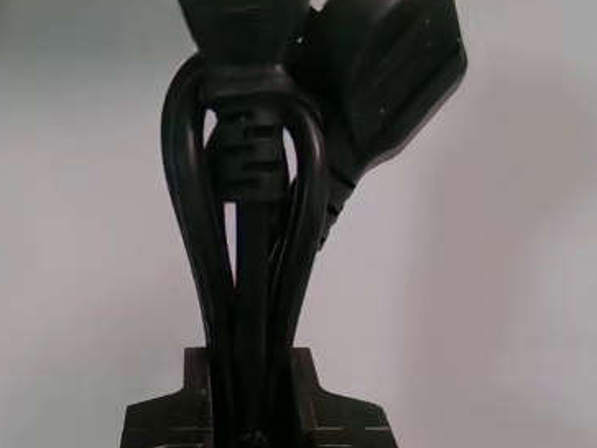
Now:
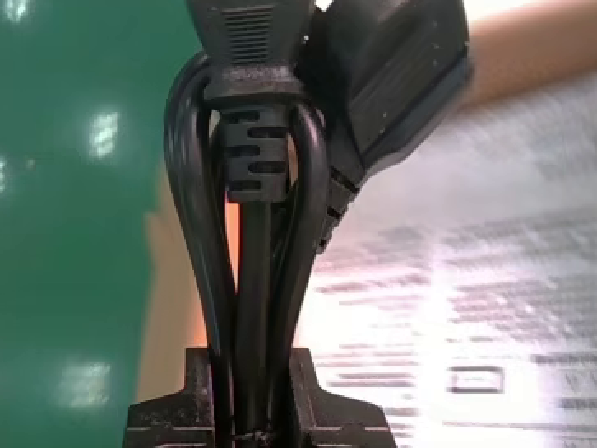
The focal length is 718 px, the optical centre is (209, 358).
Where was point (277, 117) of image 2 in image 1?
moved
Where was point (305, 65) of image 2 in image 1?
moved
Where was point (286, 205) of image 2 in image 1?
on the gripper
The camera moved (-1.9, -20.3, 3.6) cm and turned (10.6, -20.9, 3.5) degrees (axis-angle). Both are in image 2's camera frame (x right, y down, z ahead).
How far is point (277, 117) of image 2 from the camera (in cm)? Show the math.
Match in image 1: it moved, so can't triangulate
Estimated depth ≈ 13.0 cm
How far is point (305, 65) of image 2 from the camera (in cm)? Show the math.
Match in image 1: it moved, so can't triangulate
Estimated depth ≈ 13.2 cm
